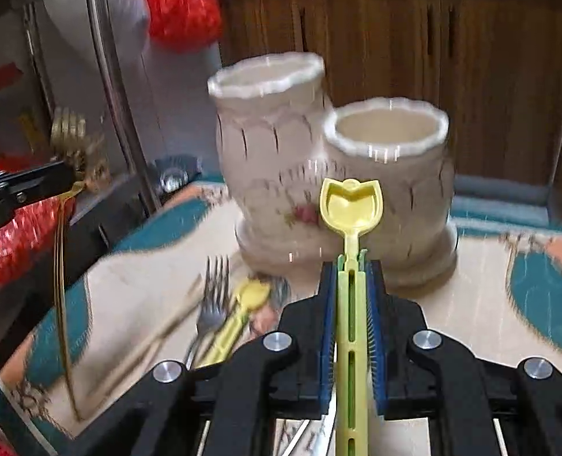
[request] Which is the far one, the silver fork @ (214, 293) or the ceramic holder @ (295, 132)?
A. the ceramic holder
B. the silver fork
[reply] B
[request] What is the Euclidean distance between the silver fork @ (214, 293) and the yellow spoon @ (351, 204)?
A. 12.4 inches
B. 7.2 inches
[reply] B
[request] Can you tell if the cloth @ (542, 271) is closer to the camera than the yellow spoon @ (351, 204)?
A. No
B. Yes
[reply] A
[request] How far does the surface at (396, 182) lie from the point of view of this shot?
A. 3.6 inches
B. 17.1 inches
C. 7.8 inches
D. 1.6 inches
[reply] C
